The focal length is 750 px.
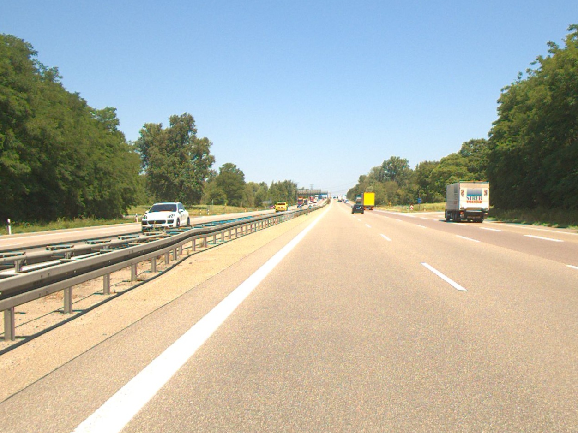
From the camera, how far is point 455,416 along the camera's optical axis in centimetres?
539

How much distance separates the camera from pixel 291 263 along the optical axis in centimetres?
1890

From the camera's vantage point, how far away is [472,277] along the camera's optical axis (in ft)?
50.8

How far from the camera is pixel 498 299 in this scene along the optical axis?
12.0 metres

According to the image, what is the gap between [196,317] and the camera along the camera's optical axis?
1010 cm

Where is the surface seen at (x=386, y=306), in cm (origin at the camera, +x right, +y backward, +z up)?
(146, -1107, -128)

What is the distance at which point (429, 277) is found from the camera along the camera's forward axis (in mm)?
15519

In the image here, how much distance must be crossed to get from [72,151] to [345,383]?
7415 cm

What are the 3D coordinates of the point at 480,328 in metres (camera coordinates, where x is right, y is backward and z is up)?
(2.37, -9.10, -1.32)

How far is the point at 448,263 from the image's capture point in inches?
759

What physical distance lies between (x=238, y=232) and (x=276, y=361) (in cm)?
2694

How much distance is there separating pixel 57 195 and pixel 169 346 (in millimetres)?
75658

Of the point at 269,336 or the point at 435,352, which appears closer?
the point at 435,352

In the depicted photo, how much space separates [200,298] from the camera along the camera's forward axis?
12151mm

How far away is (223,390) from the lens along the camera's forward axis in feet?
20.2

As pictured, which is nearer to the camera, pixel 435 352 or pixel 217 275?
pixel 435 352

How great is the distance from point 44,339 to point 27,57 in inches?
2508

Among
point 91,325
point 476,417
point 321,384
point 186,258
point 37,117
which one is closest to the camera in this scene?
point 476,417

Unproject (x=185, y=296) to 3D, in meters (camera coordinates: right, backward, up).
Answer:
(-1.66, -12.32, -1.24)

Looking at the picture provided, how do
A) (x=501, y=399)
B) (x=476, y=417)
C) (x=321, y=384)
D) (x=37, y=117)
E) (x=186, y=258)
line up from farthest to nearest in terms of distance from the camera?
(x=37, y=117), (x=186, y=258), (x=321, y=384), (x=501, y=399), (x=476, y=417)

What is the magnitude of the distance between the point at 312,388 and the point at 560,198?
63.8 metres

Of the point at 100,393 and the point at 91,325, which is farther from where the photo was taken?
the point at 91,325

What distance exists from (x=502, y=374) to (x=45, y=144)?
69.6 meters
